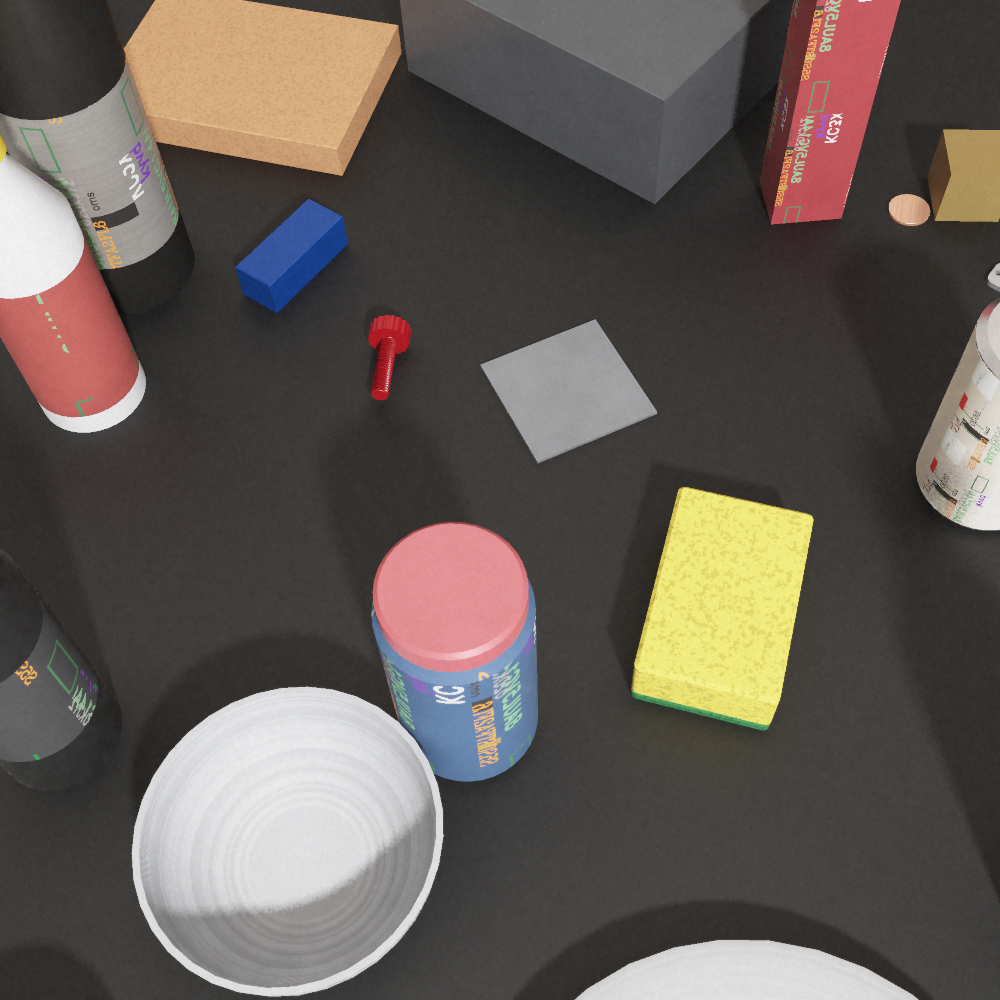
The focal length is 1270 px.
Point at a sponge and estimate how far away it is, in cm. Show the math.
Location: (723, 608)
Edges: (699, 714), (747, 500)
Size in the image = sqrt((747 - 699)**2 + (714 - 500)**2) = 219 px
Physical size ~ 11.0 cm
Distance from the camera = focal length * physical size / size in the image = 1270 * 11.0 / 219 = 63.8 cm
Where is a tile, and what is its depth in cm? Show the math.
Location: (567, 390)
Edges: (508, 414), (625, 365)
Size in the image = sqrt((625 - 508)**2 + (414 - 365)**2) = 127 px
Physical size ~ 7.4 cm
Distance from the camera = focal length * physical size / size in the image = 1270 * 7.4 / 127 = 74.0 cm
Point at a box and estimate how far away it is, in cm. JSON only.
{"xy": [261, 79], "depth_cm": 83.5}
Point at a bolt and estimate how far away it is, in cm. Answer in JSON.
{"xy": [387, 345], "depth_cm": 72.5}
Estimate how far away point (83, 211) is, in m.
0.692
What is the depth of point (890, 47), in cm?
86.6
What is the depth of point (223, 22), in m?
0.867
